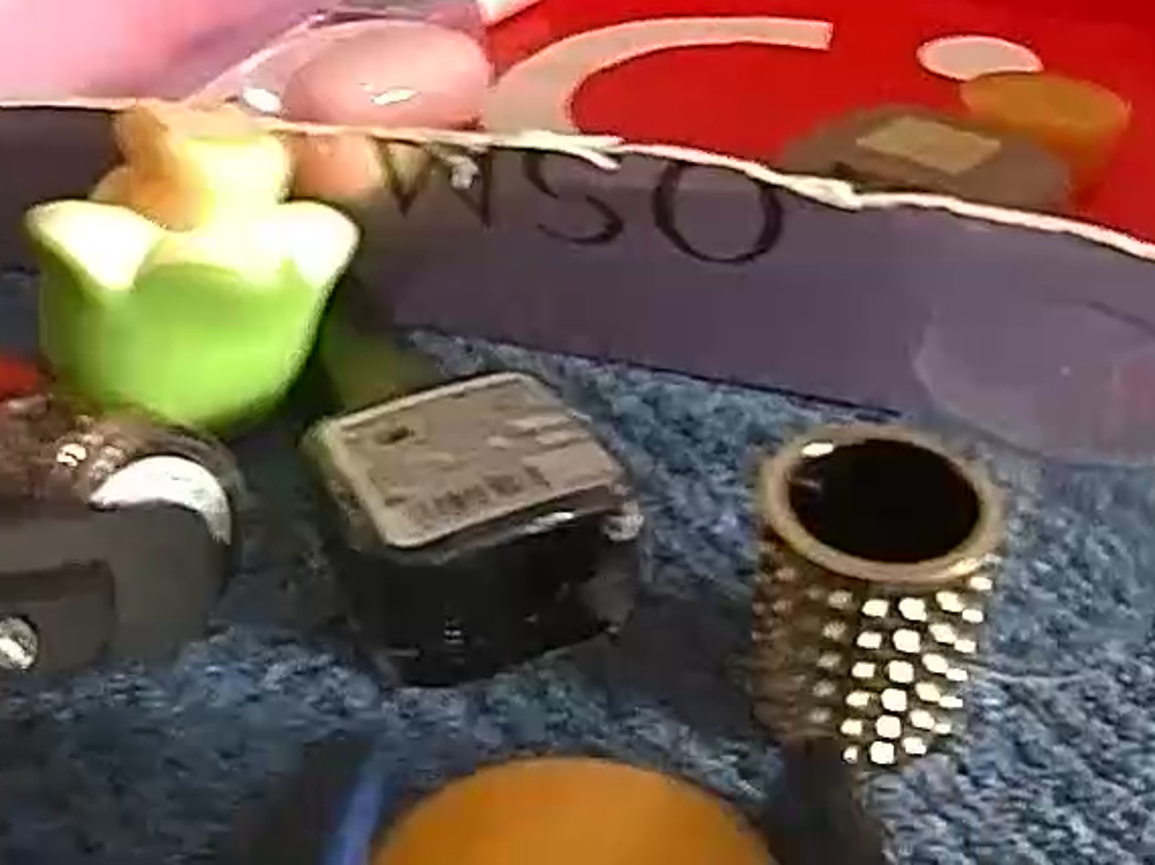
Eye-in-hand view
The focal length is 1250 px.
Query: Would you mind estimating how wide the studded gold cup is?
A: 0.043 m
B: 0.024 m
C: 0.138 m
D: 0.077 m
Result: B
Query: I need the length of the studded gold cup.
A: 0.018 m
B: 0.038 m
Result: B
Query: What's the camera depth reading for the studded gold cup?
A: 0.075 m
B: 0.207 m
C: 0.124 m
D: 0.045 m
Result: C
